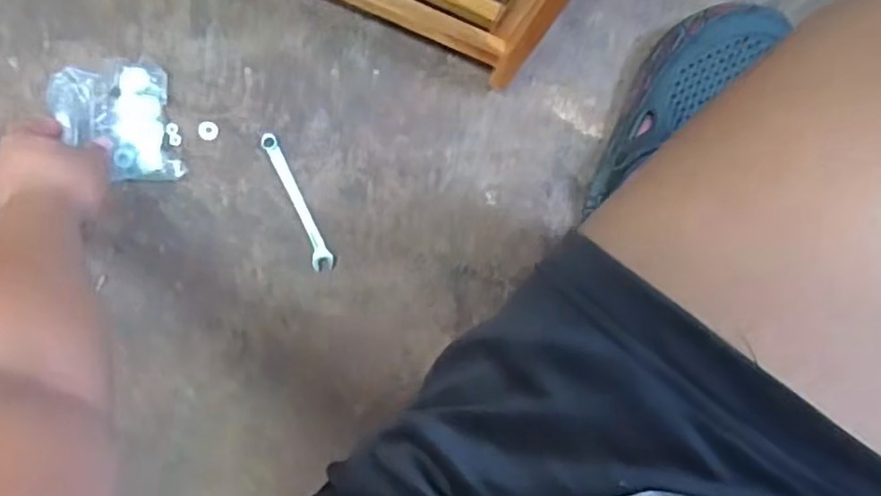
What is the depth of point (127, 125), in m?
0.610
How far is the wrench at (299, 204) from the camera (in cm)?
66.3
